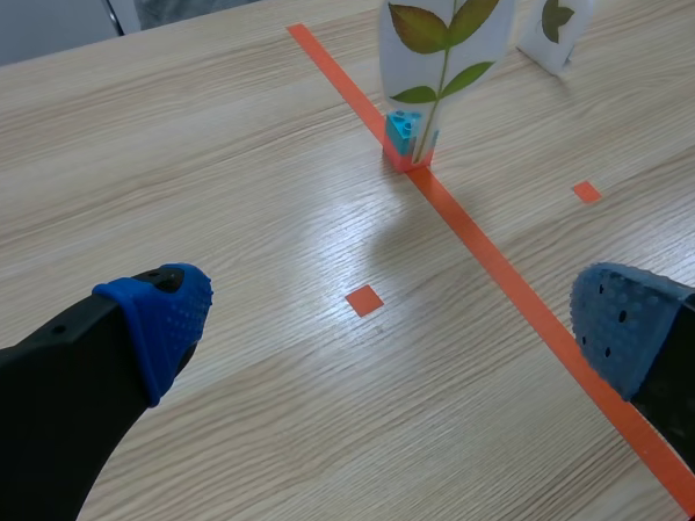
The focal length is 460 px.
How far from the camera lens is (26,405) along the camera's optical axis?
0.212 ft

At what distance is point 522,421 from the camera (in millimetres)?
271

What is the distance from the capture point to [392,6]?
25.7 cm

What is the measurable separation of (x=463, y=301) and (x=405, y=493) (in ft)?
0.417

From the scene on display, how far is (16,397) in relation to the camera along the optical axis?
0.207ft

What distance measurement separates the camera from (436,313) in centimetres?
30.5

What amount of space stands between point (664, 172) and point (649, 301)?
362mm

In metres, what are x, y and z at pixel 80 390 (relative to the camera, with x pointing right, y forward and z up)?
(-0.043, 0.074, -0.021)

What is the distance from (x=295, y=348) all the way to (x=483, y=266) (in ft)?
0.471

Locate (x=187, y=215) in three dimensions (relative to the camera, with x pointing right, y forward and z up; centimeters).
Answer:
(-11.9, 34.2, 3.4)

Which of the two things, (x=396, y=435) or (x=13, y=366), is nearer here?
(x=13, y=366)

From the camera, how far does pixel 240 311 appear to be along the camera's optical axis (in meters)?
0.304

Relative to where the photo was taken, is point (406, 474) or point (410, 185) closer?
point (406, 474)

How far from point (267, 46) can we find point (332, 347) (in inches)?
12.25

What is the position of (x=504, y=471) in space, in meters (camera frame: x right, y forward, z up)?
(0.090, 0.257, -0.121)

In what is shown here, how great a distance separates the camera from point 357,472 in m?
0.256

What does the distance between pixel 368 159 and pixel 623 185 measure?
20.7cm

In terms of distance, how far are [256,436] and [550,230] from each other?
9.92 inches

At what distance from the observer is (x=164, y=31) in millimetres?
459

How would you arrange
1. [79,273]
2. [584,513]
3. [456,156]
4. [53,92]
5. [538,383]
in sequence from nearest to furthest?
[584,513] → [538,383] → [79,273] → [456,156] → [53,92]

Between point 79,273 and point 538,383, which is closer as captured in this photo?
point 538,383

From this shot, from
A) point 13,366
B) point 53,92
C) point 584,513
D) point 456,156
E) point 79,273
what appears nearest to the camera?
point 13,366

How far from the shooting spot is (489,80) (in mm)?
423
